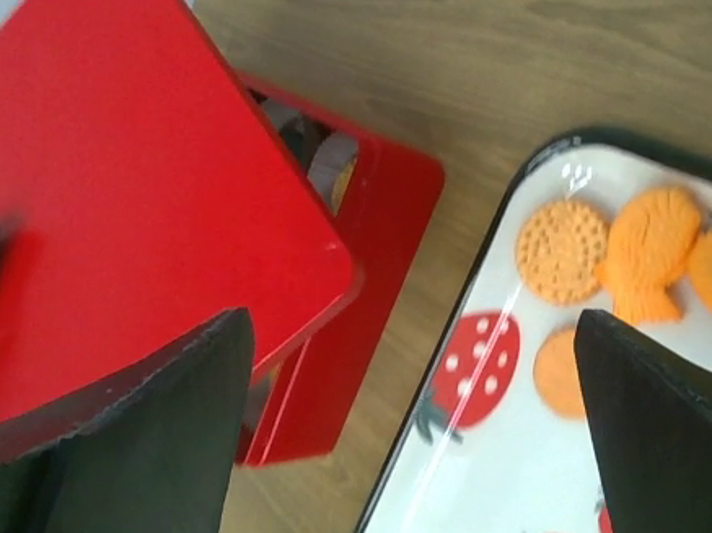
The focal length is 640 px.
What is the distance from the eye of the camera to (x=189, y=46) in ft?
0.93

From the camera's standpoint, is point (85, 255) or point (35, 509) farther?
point (85, 255)

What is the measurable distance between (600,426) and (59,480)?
9.7 cm

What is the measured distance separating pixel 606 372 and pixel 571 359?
169 mm

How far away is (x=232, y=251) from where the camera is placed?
0.26 meters

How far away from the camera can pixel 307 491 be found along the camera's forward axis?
397mm

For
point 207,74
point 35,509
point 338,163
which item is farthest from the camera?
point 338,163

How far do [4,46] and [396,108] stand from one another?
214mm

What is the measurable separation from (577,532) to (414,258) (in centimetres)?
17.1

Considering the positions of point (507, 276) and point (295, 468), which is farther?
point (295, 468)

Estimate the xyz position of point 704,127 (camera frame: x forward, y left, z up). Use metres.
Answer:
(0.268, -0.154, 0.062)

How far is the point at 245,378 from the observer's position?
0.14m

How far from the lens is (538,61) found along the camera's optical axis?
13.24 inches

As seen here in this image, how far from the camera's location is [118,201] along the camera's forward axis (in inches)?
11.49

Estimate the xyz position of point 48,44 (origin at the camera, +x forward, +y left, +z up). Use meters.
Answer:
(0.326, 0.148, 0.107)

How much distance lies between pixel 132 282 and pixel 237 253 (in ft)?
0.18

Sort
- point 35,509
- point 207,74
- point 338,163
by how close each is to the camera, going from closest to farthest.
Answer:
point 35,509, point 207,74, point 338,163

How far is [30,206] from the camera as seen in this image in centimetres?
31.7

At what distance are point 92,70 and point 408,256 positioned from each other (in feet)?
0.60

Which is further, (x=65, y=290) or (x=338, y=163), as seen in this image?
(x=338, y=163)

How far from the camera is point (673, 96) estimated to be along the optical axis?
28.1 cm

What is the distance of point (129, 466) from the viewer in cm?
8.9

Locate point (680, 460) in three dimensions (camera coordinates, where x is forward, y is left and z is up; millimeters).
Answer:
(87, -48, -28)
